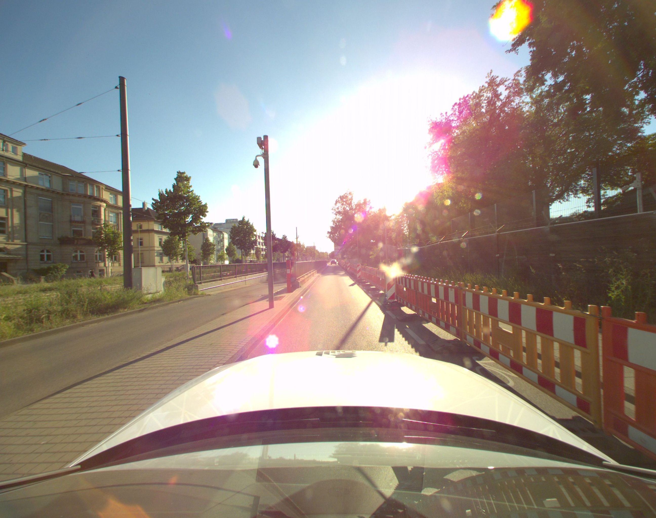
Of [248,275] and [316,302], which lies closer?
[316,302]

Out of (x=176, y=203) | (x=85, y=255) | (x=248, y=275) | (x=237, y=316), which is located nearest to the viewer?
(x=237, y=316)

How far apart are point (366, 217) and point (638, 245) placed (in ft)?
210

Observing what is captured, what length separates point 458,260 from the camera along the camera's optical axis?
12597mm

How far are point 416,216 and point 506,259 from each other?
46.1m

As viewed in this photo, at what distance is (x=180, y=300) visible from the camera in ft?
34.2

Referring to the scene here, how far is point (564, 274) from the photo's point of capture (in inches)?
236

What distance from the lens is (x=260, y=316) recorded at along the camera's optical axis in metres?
6.29

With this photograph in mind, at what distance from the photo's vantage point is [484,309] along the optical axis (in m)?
3.52

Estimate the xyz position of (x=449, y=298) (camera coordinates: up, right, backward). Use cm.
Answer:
(-76, 220, -460)

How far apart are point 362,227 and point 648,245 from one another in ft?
209

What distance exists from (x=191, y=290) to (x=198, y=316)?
6.05m

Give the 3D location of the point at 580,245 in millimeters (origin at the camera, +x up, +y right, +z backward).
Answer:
(314, 6362, -6296)

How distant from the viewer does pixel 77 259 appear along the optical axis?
44.4 m

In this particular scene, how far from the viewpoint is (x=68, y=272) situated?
3805cm

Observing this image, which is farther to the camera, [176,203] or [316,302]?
[176,203]

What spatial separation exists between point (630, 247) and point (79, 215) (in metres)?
58.9

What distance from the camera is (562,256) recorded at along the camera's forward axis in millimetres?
6818

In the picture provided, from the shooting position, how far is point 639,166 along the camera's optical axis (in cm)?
710

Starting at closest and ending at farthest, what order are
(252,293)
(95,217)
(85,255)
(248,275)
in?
(252,293) → (248,275) → (85,255) → (95,217)

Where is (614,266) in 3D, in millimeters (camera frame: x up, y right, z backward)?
(-181, 5939, -5166)

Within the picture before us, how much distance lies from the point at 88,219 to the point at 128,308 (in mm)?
47038

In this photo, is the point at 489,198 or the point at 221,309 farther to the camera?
the point at 489,198
